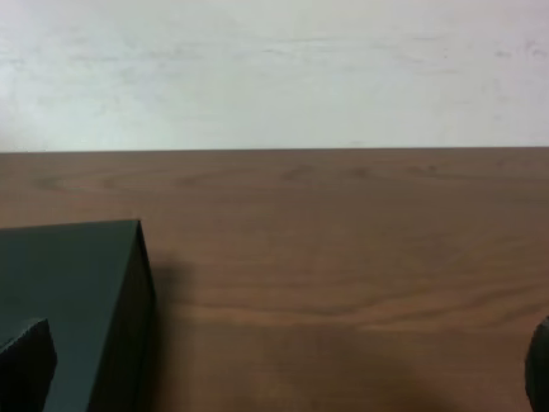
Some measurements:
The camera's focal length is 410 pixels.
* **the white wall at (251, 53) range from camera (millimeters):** 547
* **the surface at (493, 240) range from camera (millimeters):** 416
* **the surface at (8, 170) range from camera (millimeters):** 572
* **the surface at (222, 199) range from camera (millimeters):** 491
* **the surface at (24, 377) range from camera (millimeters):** 81
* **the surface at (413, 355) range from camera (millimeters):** 300
